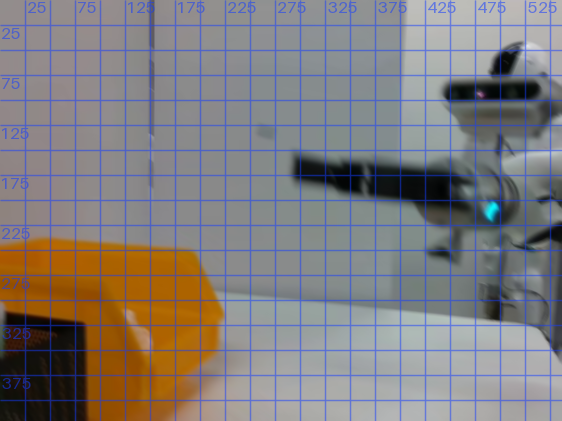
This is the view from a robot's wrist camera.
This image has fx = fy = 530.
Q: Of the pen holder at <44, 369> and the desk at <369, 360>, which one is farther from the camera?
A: Farther: the desk
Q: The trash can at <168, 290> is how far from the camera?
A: Around 53.3 cm.
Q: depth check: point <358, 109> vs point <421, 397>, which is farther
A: Point <358, 109> is the more distant one.
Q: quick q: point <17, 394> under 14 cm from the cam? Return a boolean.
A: false
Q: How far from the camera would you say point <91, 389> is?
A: Estimated at 42.2 cm.
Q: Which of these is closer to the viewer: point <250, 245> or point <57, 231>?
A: The nearer one is point <57, 231>.
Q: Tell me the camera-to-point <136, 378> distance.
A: Maybe 40.1 cm.
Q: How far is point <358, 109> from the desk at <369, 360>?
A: It's about 39.0 cm.
